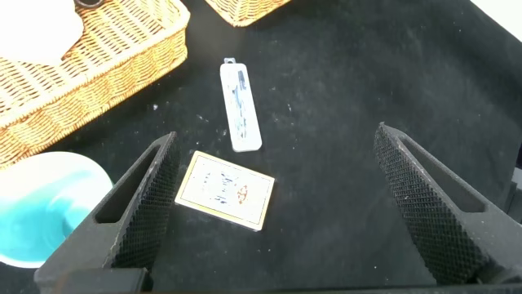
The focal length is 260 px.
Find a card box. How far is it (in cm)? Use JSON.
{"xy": [224, 189], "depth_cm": 28.9}
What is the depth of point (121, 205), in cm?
8.1
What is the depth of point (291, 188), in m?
0.327
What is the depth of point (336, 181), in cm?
34.5
